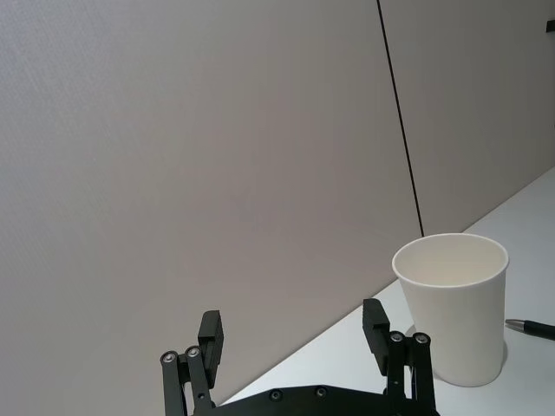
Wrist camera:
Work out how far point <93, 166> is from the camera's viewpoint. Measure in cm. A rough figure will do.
27 cm from the camera.
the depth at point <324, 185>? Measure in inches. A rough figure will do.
Its depth is about 16 in.
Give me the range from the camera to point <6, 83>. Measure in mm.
Around 243 mm.
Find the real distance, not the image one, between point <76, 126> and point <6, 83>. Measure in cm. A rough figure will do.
About 5 cm, straight-line.
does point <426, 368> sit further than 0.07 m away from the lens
Yes.
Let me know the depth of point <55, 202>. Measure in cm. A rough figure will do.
26 cm or so.
